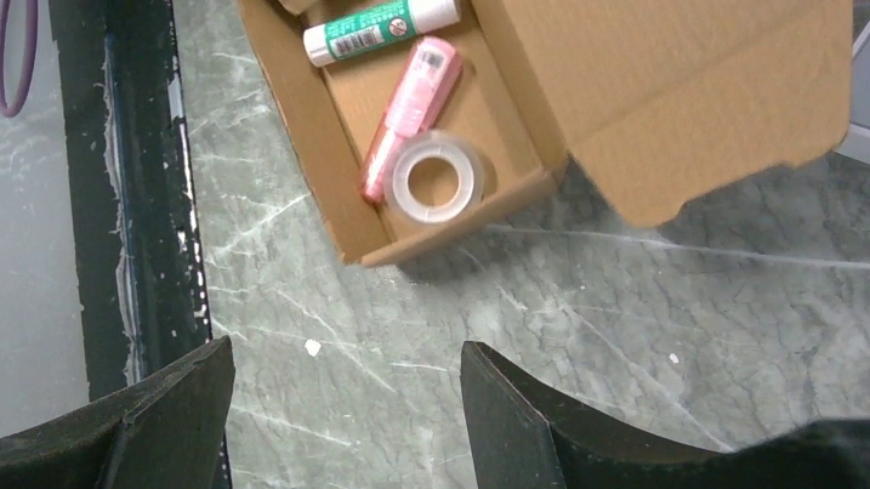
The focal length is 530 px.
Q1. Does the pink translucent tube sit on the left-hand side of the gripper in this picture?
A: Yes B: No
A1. B

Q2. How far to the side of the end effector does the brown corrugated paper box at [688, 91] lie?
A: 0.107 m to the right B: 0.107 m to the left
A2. A

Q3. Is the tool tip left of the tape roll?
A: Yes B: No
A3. A

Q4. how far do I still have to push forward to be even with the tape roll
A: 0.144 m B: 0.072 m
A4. A

